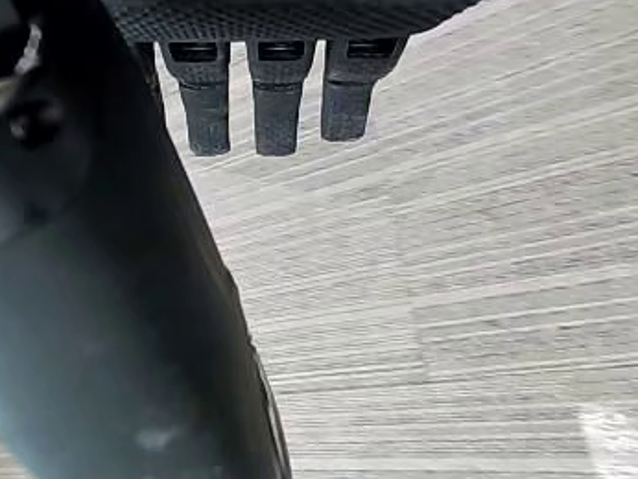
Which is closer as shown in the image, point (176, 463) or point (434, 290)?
point (176, 463)

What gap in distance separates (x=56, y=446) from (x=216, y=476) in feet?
0.072

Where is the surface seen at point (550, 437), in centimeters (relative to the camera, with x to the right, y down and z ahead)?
(22.1, 19.2, 60.1)

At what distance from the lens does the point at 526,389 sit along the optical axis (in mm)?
612

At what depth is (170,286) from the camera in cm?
5.9

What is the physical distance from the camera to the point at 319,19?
0.264 feet

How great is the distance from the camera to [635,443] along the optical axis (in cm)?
57.1

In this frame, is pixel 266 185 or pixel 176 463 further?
pixel 266 185

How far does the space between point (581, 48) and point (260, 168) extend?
1.306 ft

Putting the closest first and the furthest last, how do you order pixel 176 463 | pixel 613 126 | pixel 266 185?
pixel 176 463, pixel 613 126, pixel 266 185

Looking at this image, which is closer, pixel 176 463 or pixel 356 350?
pixel 176 463

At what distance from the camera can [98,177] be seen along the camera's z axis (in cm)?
4.9

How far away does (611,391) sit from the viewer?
580 millimetres

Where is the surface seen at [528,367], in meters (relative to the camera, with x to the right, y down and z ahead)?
(0.207, 0.127, 0.611)

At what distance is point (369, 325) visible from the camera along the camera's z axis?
0.687 m

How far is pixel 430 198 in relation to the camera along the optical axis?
2.170 feet

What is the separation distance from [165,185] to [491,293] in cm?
60.7

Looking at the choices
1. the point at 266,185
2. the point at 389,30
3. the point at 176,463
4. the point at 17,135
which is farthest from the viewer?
the point at 266,185

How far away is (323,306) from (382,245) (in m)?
0.108

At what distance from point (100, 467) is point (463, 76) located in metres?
0.654

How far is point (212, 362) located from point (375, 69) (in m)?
0.086

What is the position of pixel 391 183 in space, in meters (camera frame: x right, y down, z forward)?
(0.085, -0.068, 0.683)

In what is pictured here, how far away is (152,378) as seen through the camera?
0.197 feet
